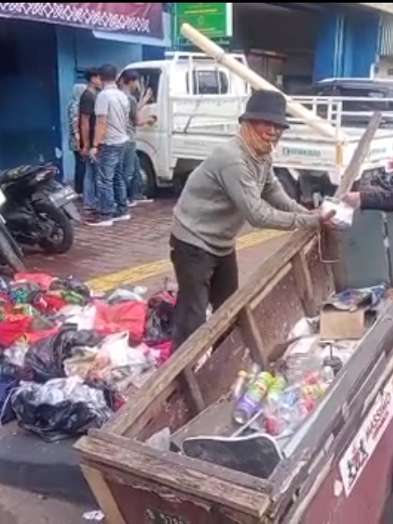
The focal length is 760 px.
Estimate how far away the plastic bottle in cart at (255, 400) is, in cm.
294.1
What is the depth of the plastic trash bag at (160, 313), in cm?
472.3
